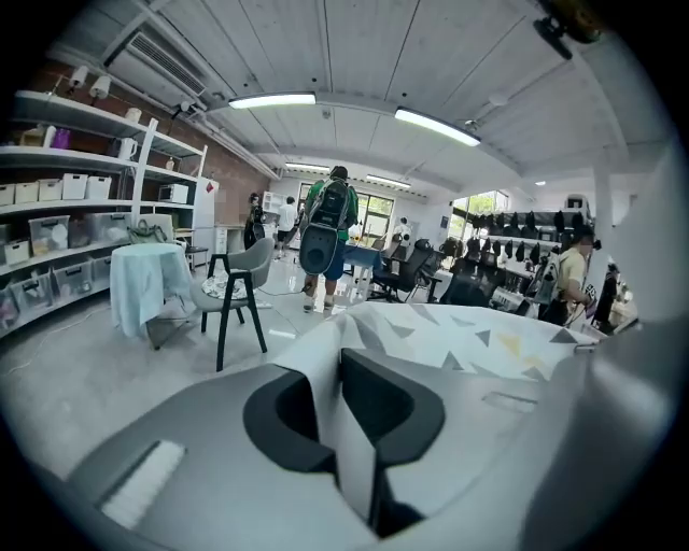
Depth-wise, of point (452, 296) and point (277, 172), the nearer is point (452, 296).
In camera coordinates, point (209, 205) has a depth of 2.25 meters.
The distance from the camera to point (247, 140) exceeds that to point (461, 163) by 0.46 meters.
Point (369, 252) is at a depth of 1.93 meters.
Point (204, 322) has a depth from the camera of 1.06 meters.
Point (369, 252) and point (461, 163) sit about 3.03 meters from each other.
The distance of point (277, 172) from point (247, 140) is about 1.79 meters.
